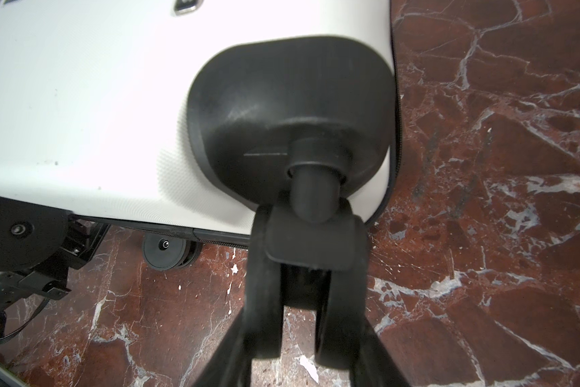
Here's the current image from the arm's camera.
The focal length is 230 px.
To grasp the caster wheel seen at (169, 252), the jaws have to slide left.
Counting only the direction the gripper points, the caster wheel seen at (169, 252) is ahead of the jaw tips by 156 millimeters.
